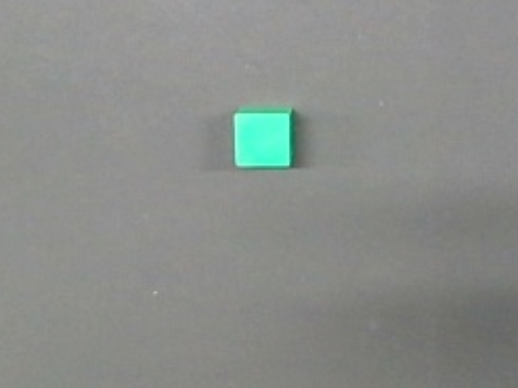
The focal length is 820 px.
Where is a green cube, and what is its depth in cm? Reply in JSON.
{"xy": [261, 128], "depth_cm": 53.3}
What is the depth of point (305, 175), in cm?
57.0
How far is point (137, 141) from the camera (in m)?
0.566
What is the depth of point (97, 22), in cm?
54.8
